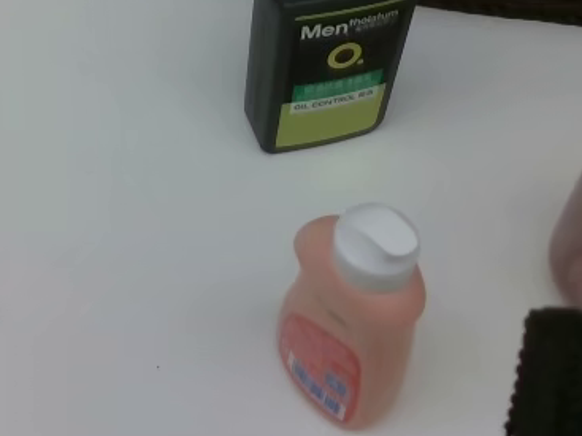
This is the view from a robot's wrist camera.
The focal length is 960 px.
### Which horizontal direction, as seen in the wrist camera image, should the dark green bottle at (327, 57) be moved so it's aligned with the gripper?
left

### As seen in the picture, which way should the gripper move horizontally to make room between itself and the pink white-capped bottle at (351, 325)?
left

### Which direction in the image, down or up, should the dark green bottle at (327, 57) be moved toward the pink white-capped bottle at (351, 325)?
down

